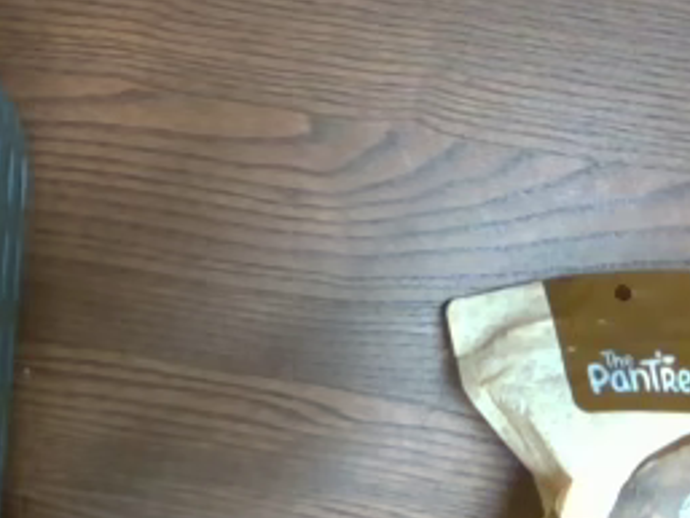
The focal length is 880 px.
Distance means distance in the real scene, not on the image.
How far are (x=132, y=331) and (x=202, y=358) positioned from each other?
0.116 feet

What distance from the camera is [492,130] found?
0.417 m

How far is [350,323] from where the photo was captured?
0.410 metres

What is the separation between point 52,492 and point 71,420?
0.036 m

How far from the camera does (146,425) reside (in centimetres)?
40.5

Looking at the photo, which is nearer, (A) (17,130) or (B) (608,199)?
(A) (17,130)

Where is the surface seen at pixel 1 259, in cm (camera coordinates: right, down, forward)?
(-14.1, 0.0, 35.2)

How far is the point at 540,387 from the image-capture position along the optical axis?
1.232 feet

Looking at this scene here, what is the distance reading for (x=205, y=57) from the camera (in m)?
0.415

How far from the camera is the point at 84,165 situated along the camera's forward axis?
411mm

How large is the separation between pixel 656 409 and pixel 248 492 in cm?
18.6

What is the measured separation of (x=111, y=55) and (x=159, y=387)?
0.159 meters

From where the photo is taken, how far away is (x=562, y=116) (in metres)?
0.419

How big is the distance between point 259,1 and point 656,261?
0.222 m

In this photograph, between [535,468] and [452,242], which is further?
[452,242]

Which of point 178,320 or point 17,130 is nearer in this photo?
point 17,130

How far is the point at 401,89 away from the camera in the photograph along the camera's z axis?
0.417 m

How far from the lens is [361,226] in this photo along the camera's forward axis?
413mm

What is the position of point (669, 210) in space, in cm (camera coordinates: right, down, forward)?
(15.1, -2.2, 41.8)

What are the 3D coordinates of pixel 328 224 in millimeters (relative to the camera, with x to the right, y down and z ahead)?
(-8, -16, 413)

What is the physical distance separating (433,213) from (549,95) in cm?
7.7
